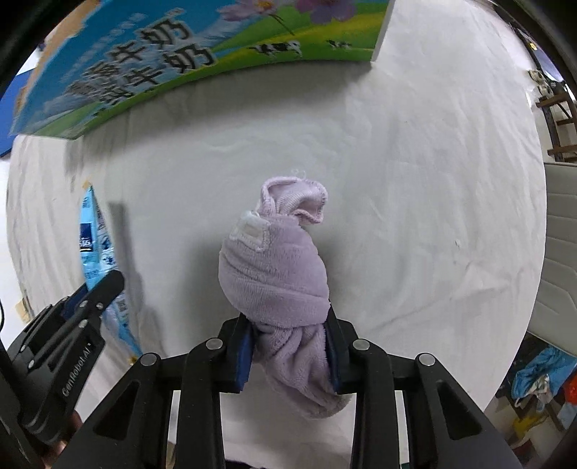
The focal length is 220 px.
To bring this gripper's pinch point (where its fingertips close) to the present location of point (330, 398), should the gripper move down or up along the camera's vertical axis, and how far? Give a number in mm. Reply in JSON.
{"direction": "down", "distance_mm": 34}

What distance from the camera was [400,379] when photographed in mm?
63

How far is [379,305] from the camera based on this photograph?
0.471 feet

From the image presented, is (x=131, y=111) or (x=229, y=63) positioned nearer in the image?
(x=229, y=63)

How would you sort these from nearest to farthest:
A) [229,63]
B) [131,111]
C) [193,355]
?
1. [193,355]
2. [229,63]
3. [131,111]

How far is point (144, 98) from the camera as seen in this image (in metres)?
0.135

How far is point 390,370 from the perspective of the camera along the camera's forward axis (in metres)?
0.061

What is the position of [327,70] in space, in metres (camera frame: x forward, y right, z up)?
(0.119, 0.029, 0.123)

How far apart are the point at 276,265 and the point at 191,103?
0.485 feet

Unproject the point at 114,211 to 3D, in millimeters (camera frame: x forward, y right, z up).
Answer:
(164, -165, 31)

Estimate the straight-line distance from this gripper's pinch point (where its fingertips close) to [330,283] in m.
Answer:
0.035

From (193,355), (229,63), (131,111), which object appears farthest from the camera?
(131,111)

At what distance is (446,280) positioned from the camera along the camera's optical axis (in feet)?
0.436

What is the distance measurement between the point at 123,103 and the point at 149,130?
0.047 metres

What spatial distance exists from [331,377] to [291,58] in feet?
0.615

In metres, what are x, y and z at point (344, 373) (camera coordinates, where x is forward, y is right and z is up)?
(0.068, 0.020, -0.046)

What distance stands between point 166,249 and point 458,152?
0.781 ft

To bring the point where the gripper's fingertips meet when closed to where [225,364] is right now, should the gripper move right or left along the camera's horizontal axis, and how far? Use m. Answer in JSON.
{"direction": "left", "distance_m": 0.024}

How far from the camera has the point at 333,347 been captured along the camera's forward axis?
80mm

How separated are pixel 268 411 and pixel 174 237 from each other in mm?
187

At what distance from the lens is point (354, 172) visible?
0.433 feet

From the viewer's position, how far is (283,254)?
0.085 meters

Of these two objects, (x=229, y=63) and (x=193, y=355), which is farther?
(x=229, y=63)

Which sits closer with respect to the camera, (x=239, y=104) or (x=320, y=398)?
(x=320, y=398)

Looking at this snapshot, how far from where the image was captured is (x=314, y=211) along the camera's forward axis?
10.5 centimetres

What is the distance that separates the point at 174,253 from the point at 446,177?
0.212 meters

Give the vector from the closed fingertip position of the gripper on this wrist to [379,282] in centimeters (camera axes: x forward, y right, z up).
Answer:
(1.2, 6.2, 1.1)
